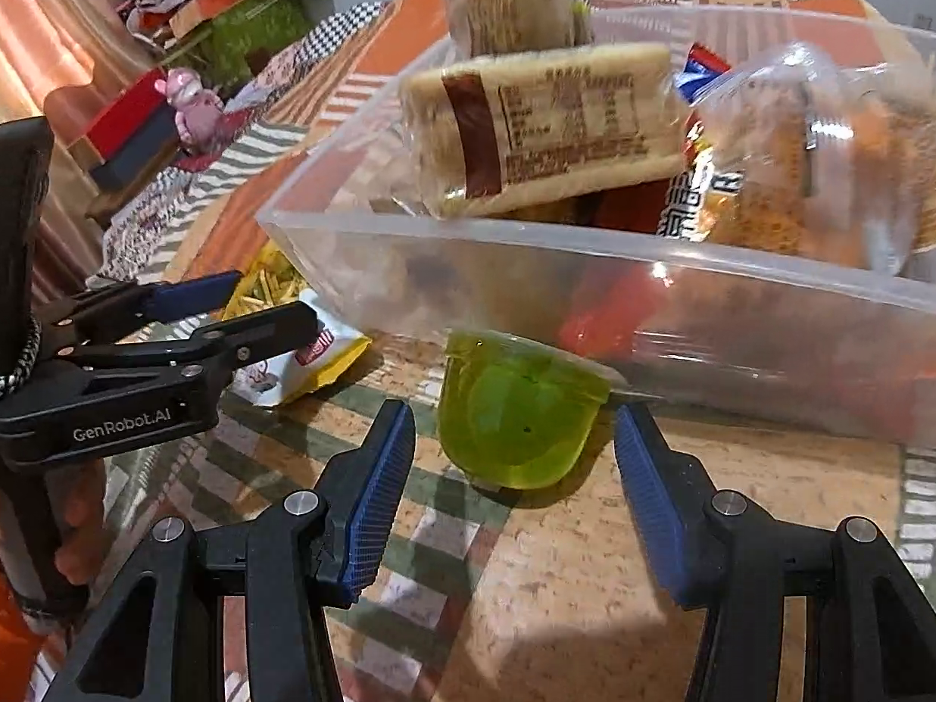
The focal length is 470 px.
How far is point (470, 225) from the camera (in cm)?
10.9
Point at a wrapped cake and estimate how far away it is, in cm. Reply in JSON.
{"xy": [539, 123], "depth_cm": 10.5}
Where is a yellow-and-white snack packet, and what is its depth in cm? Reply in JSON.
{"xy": [297, 358], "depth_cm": 17.6}
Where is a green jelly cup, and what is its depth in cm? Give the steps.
Pixel: (518, 411)
Opposite edges: (440, 389), (587, 440)
Size in pixels = √((587 - 440)² + (440 - 389)²) = 156 px
Actual size ≈ 4.3 cm
Distance = focal length · actual size / size in pixels = 470 · 4.3 / 156 = 13.0 cm
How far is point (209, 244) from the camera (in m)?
0.35
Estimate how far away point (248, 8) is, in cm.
117.1
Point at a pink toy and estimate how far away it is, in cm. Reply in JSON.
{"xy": [191, 101], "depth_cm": 80.4}
